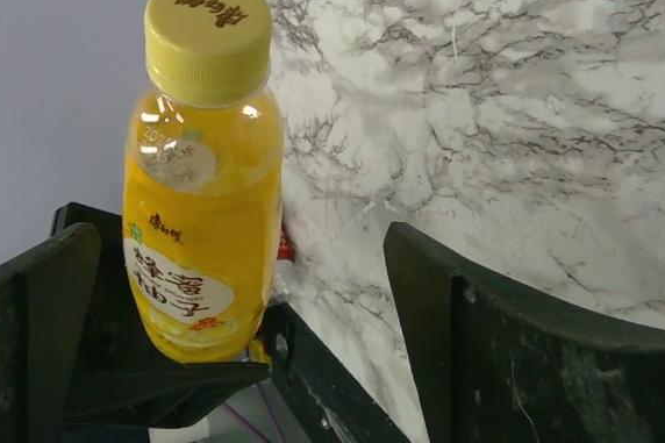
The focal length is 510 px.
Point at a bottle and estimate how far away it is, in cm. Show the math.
Location: (206, 188)
Endpoints: (125, 165), (282, 171)
Size in the image = sqrt((282 - 125)**2 + (171 - 165)**2) = 157 px
Real size ~ 5.0 cm
Depth = focal length * real size / size in the image = 510 * 5.0 / 157 = 16.2 cm
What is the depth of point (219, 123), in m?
0.14
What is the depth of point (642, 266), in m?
0.23
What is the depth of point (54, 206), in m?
0.81
